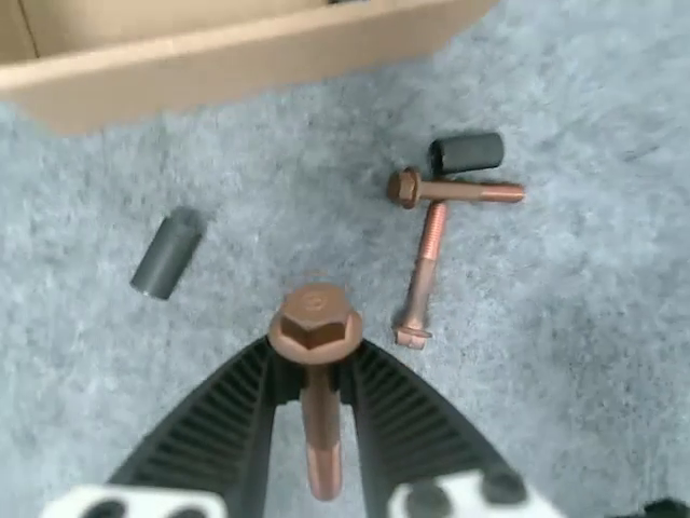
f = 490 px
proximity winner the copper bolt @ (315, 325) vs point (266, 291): the copper bolt @ (315, 325)
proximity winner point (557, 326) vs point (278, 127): point (278, 127)
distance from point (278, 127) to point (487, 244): 0.127 metres
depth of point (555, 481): 0.280 metres
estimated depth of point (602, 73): 0.277 metres
